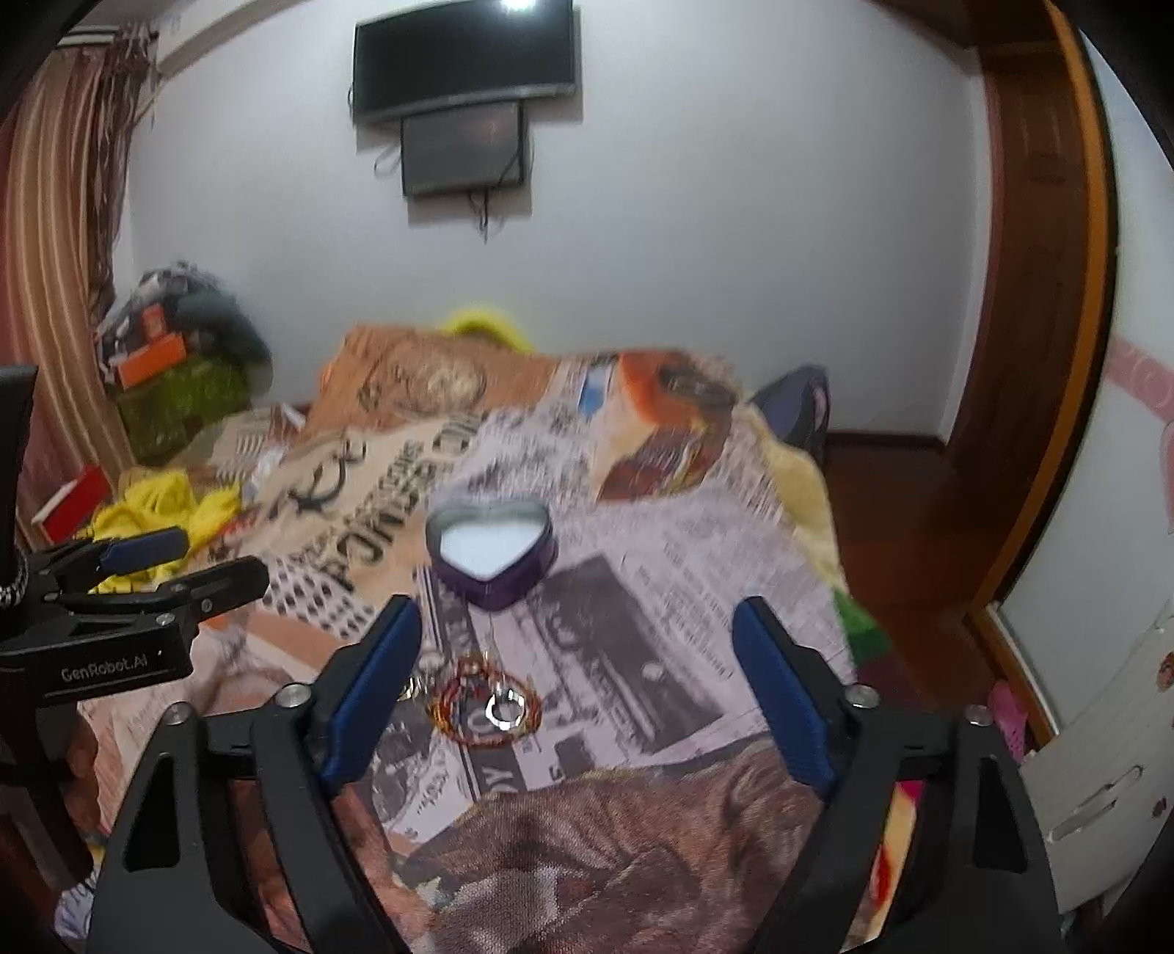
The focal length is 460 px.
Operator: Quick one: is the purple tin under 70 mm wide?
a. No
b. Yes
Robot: a
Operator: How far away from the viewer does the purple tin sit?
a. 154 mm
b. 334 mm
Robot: b
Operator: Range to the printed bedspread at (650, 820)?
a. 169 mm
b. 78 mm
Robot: a
